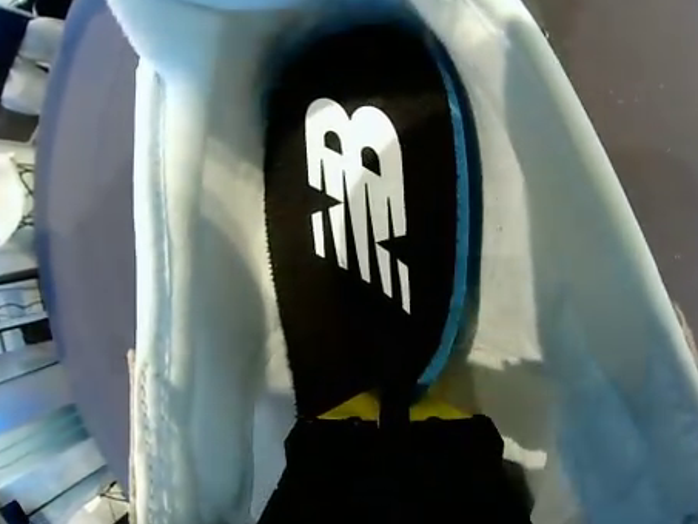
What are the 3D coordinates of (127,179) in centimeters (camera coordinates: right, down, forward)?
(-14.6, -5.2, 17.0)

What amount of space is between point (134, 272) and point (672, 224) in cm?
28.6

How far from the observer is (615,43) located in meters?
0.085

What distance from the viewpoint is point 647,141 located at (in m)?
0.087

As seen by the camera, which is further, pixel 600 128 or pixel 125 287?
pixel 125 287

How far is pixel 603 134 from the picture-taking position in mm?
95

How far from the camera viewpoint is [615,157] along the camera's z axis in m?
0.094

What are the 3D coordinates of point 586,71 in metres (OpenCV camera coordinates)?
(0.098, -0.084, 0.093)

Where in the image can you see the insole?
(365, 225)

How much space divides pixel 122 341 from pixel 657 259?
0.310 metres

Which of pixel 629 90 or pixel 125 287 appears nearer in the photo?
pixel 629 90

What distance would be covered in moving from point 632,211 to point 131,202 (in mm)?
263

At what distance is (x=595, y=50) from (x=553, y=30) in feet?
0.070

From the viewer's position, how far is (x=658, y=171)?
0.284 feet

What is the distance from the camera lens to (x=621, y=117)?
0.297 ft

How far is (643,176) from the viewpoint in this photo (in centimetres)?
9.0

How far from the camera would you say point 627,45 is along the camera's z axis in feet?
0.272
